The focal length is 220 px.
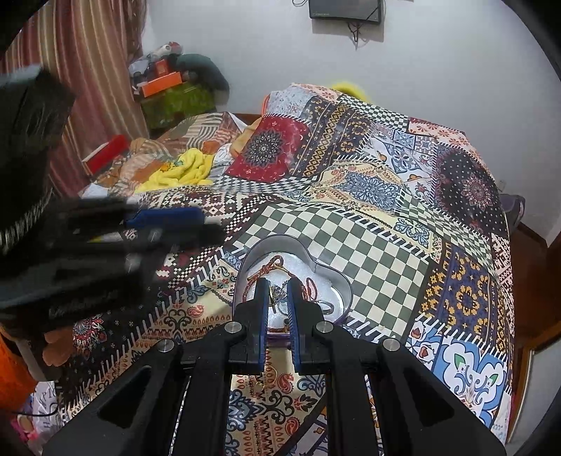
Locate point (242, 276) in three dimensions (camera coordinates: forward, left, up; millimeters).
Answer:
(182, 27, -38)

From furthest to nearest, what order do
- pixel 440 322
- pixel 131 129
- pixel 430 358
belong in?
pixel 131 129 → pixel 440 322 → pixel 430 358

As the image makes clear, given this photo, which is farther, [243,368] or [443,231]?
[443,231]

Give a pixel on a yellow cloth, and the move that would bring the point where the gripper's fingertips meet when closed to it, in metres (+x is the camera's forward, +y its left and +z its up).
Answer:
[182,172], offset (0.385, 0.239, 0.192)

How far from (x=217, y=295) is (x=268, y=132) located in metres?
0.458

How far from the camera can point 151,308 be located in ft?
0.613

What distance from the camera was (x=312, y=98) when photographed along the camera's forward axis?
1.675 ft

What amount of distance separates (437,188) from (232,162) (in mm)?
537

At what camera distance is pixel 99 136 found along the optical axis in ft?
3.767

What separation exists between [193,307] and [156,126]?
171.4cm

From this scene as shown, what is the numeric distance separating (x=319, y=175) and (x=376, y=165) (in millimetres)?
122

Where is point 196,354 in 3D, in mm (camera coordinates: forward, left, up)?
(64, 27, -43)

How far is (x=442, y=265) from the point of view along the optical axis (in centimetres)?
19.4

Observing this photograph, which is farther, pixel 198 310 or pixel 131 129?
pixel 131 129

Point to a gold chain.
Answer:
(261,380)

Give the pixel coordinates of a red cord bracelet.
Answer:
[268, 268]

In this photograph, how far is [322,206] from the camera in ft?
0.835

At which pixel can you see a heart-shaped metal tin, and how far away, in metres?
[335,276], 0.178 metres

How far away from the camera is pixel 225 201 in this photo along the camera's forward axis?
280 millimetres

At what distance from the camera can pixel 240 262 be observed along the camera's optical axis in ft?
0.744

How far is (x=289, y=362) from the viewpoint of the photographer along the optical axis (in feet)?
0.505
